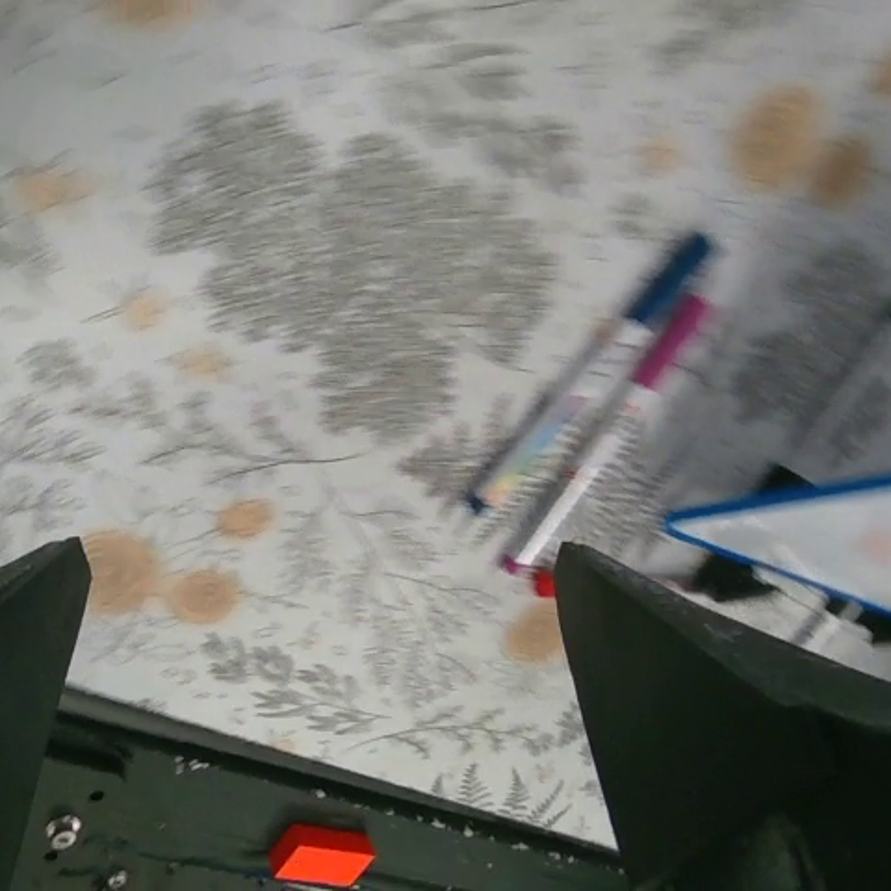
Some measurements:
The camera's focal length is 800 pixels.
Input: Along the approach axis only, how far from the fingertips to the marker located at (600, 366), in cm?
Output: 15 cm.
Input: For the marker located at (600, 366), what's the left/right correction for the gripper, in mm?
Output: 112 mm right.
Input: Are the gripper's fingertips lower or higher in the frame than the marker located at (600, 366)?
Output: Lower.
